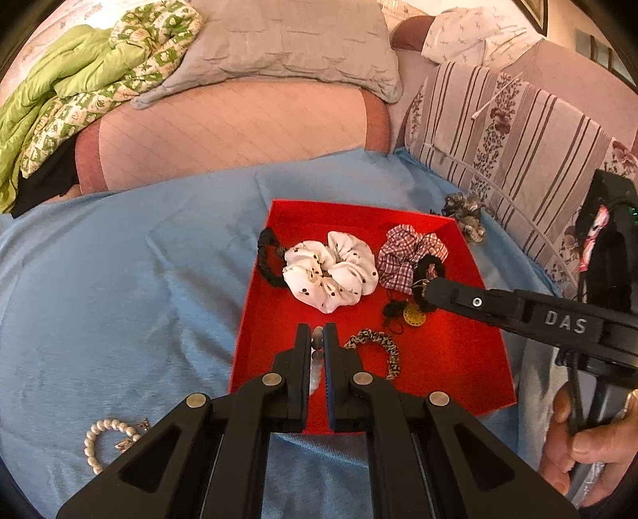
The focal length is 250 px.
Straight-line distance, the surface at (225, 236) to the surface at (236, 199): ninety-four millimetres.
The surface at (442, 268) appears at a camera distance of two hundred thirty-four millimetres.
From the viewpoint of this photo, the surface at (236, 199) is three hundred sixty-three millimetres away.
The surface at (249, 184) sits four hundred four millimetres from the camera.
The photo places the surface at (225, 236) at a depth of two hundred ninety-eight millimetres.
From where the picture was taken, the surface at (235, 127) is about four hundred twenty-five millimetres away.
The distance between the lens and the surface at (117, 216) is three hundred four millimetres.
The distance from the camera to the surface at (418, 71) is four hundred seventy-four millimetres.
